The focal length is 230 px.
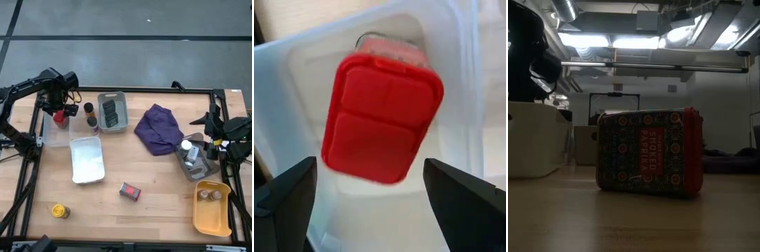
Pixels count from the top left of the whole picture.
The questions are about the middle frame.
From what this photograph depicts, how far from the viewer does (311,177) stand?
8.9 cm

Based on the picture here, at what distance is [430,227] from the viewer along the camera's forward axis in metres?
0.265

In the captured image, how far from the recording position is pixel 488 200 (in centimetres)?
7.0

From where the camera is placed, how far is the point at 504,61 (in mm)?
174

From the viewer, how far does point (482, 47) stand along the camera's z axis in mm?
169

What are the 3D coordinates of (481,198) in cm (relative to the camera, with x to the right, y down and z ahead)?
(2.9, 2.1, 7.1)

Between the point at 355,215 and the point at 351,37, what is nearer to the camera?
the point at 351,37

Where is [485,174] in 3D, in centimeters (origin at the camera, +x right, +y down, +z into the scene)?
(9.5, 4.5, 22.4)

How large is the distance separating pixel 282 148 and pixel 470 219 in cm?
17.1

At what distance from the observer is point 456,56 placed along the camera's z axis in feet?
0.566

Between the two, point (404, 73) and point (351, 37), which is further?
point (351, 37)

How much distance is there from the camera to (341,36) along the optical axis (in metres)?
0.165

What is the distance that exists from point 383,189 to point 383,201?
0.020 m

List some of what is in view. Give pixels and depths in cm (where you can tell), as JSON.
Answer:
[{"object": "clear tray", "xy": [272, 85]}, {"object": "red lid", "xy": [380, 118], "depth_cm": 10.6}]

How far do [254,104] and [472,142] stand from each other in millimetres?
189

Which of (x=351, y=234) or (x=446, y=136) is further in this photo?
(x=351, y=234)

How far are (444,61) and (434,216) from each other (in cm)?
16.7

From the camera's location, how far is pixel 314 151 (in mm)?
215
